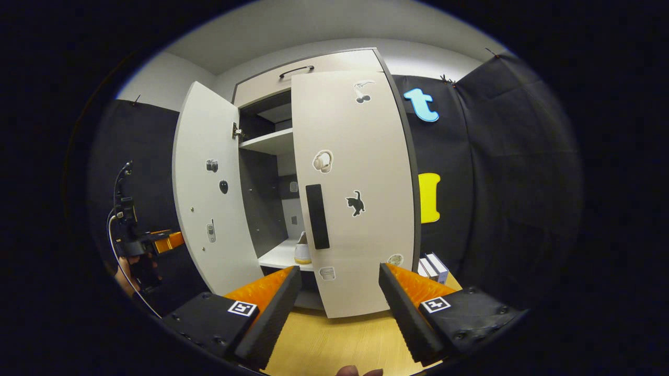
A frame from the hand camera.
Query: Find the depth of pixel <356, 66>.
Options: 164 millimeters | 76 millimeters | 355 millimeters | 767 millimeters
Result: 355 millimeters
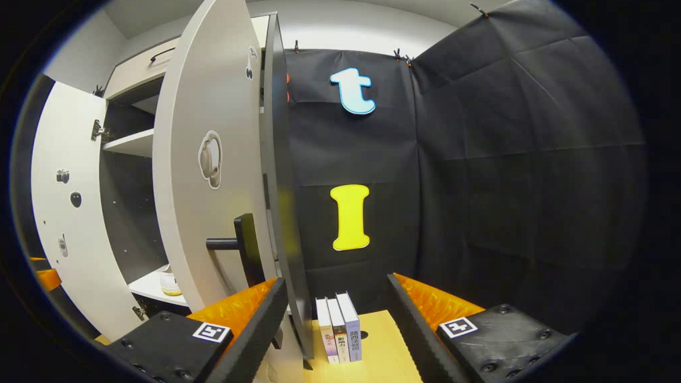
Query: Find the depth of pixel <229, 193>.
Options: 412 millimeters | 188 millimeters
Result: 188 millimeters
